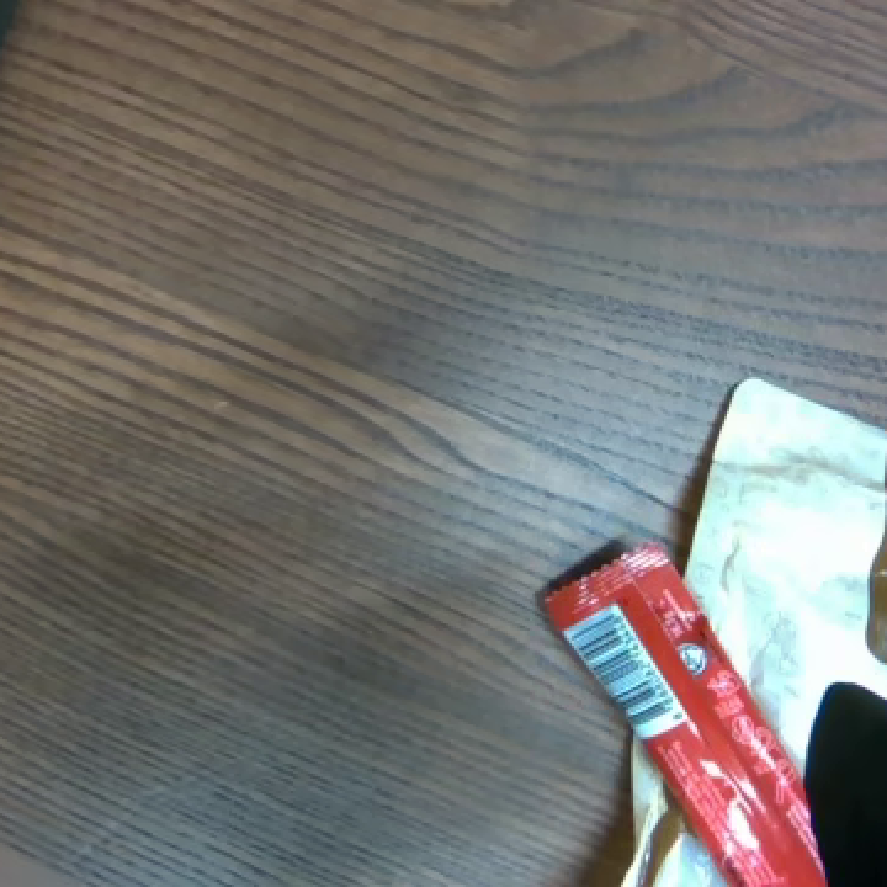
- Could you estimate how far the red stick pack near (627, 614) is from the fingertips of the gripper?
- about 12.9 centimetres
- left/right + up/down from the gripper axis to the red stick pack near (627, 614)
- right 6.5 centimetres, down 5.7 centimetres
